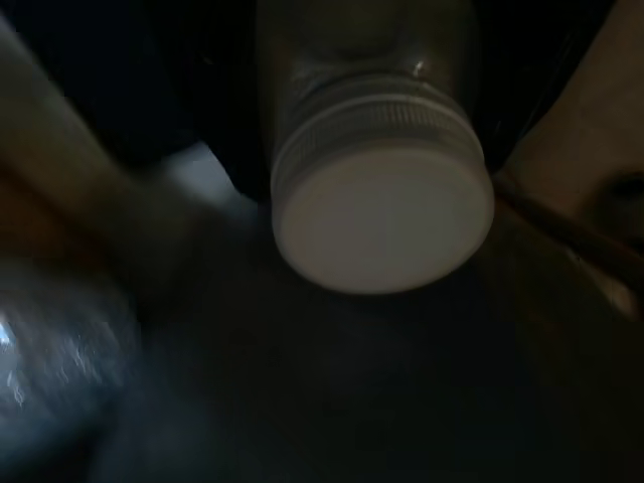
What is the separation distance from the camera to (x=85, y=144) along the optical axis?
0.789 meters

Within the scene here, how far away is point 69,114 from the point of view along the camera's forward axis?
0.752 meters

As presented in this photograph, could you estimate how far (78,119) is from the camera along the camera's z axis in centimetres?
75.9
